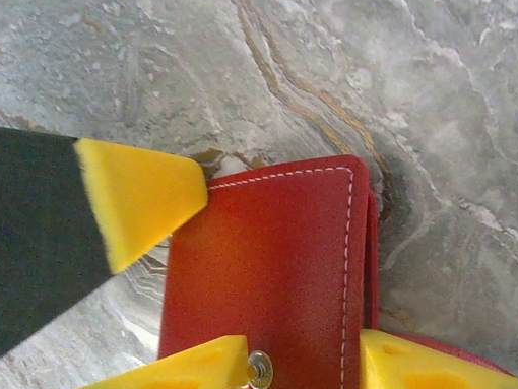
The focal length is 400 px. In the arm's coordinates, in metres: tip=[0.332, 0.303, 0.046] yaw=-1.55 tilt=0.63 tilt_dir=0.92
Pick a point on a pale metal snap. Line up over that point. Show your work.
Pale metal snap: at (260, 370)
Where the gripper would land: (311, 344)
Gap right in the picture ≈ -0.014 m
Gap up in the picture ≈ -0.010 m
Picture right, in the arm's axes = (cos(yaw), sin(yaw)) = (cos(-1.55), sin(-1.55)) = (0.021, -1.000)
Picture up, in the arm's axes = (-sin(yaw), cos(yaw)) = (1.000, 0.021)
Move = gap right × picture right + gap up × picture up = -0.014 × (0.021, -1.000) + (-0.010) × (1.000, 0.021) = (-0.010, 0.014) m
New position = tip + move = (0.332, 0.303) + (-0.010, 0.014) = (0.322, 0.317) m
Distance to move = √((-0.010)² + 0.014²) = 0.017 m
Lined up to begin with (within 0.02 m)? 0.017 < 0.02, so yes
